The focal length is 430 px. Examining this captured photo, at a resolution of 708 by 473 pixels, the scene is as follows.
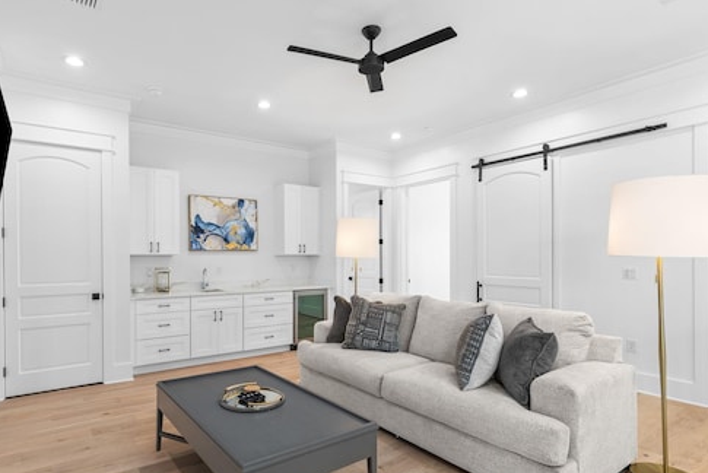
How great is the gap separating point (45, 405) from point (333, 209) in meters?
3.85

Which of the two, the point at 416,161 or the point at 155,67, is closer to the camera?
the point at 155,67

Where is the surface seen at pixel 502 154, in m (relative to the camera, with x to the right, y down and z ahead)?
(1.67, -0.92, 5.11)

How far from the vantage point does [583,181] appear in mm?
4462

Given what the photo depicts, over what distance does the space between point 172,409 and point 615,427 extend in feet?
8.05

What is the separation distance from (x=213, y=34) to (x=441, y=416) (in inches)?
118

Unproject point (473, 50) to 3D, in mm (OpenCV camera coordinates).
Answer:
(909, -1431, 3509)

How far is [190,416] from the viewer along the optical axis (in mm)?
2103

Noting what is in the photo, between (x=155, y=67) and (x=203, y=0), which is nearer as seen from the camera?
(x=203, y=0)

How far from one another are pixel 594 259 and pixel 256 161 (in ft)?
13.6

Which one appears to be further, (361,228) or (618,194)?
(361,228)

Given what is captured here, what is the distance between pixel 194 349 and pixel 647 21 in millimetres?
4914

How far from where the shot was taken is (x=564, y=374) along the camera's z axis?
225cm

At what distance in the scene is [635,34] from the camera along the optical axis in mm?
3395

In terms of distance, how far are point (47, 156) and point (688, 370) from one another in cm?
591

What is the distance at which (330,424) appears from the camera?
206 cm

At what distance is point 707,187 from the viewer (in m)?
2.36

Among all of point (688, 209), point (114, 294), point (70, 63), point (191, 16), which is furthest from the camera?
point (114, 294)

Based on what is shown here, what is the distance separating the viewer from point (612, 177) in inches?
168

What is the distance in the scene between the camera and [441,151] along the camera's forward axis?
577 cm

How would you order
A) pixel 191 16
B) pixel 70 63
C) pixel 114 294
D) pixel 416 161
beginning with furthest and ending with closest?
pixel 416 161
pixel 114 294
pixel 70 63
pixel 191 16

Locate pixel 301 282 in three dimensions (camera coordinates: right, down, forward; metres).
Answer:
(-0.79, 0.68, 6.17)

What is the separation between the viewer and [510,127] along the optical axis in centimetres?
507
